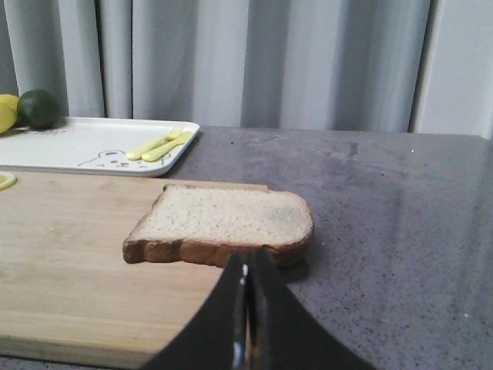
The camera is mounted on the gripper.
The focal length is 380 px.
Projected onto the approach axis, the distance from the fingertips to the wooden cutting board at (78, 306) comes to 9.2 cm.
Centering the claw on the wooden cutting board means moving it 10.5 cm left and 8.5 cm down.
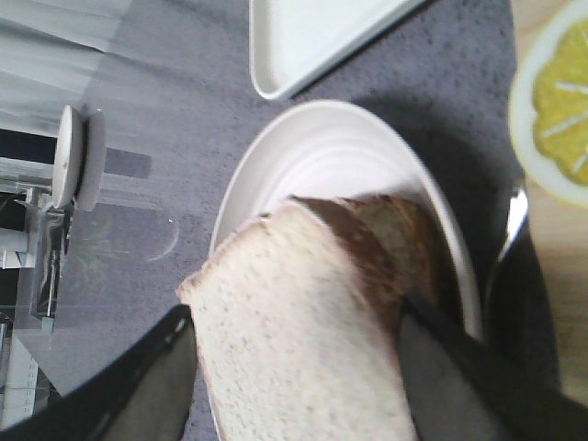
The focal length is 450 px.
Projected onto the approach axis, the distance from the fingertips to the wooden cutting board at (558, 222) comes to 2.0 cm.
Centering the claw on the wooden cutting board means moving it 7.1 cm right and 2.3 cm up.
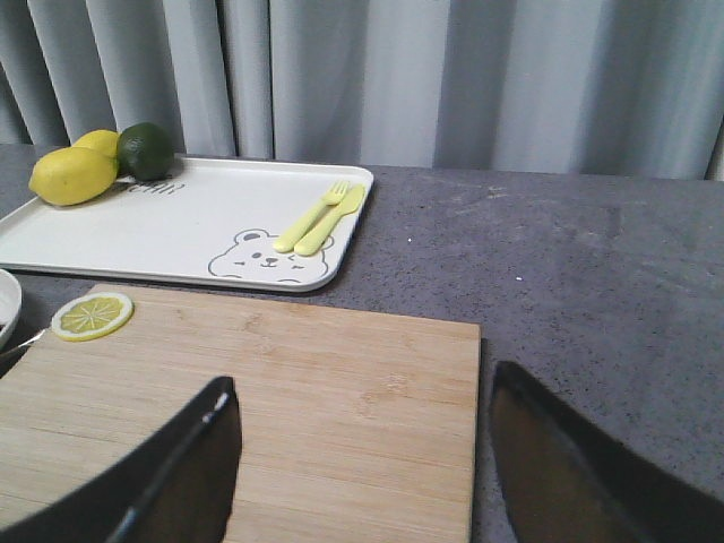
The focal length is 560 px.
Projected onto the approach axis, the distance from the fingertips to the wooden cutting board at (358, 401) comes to 20.5 cm.
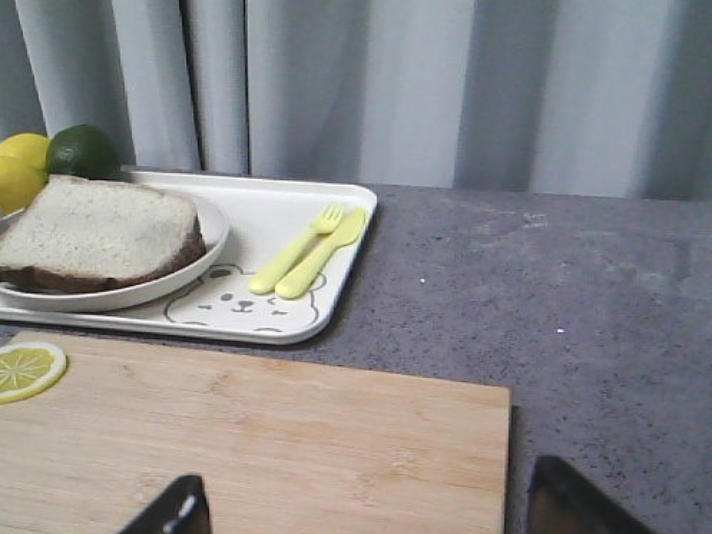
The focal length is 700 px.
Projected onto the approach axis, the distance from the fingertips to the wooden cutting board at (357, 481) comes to 20.8 cm.
